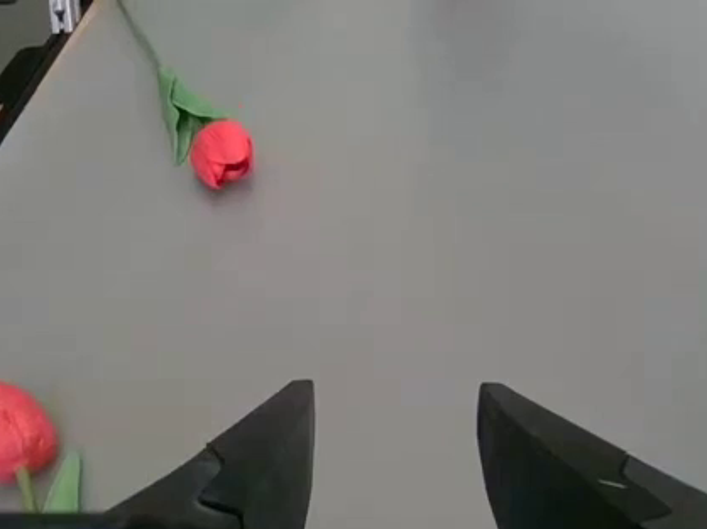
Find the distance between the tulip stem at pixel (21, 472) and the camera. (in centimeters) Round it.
22
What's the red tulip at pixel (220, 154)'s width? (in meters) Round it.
0.04
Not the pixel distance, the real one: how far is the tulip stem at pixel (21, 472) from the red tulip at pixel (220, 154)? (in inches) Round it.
8
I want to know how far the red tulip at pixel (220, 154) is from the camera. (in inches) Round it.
13
